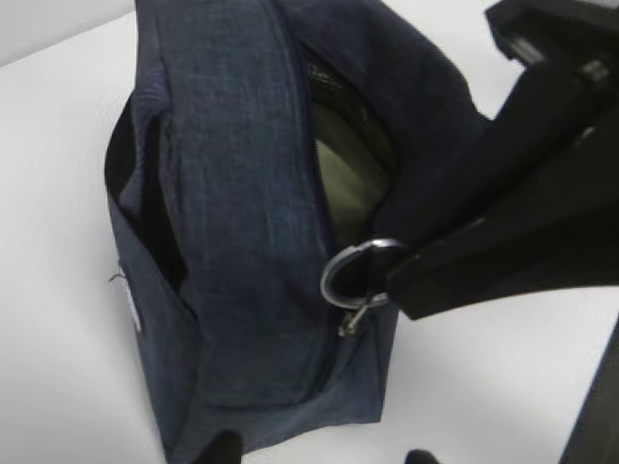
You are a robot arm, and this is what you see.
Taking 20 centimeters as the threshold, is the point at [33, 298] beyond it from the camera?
yep
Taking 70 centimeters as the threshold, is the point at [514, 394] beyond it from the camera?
nope
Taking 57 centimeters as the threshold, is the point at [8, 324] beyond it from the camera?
nope
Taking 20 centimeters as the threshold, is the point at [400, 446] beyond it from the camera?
yep
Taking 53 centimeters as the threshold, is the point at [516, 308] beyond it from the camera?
nope
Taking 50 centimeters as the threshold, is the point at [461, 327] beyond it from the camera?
nope
